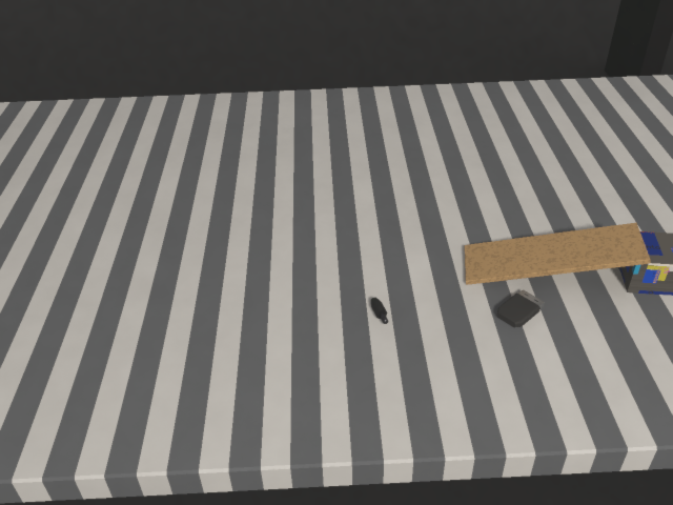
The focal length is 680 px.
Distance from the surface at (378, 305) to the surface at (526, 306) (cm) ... 13.6
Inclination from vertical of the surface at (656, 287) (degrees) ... 0
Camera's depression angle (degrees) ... 39
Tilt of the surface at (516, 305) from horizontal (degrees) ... 0
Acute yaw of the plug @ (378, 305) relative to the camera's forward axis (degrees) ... 17
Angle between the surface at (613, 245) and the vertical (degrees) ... 76
